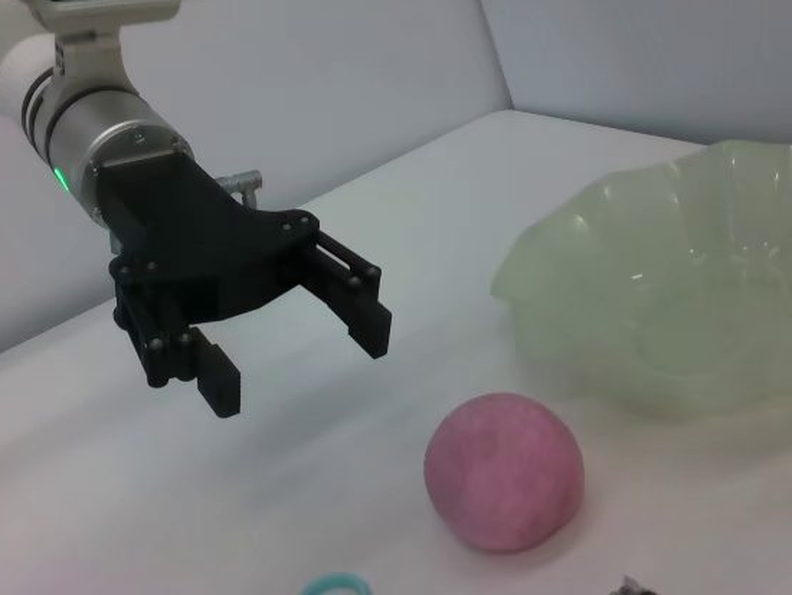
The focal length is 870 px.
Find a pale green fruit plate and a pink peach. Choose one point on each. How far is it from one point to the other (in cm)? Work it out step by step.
Pale green fruit plate: pixel (655, 294), depth ≈ 49.9 cm
Pink peach: pixel (504, 470), depth ≈ 35.8 cm
Difference in the image plane ≈ 13.0 cm
Depth difference = 49.9 - 35.8 = 14.1 cm
Straight-line distance = sqrt(difference in the image plane^2 + depth difference^2) = sqrt(13.0^2 + 14.1^2) = 19.2 cm
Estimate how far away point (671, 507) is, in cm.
36.5
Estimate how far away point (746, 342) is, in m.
0.440
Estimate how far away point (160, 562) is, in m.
0.452
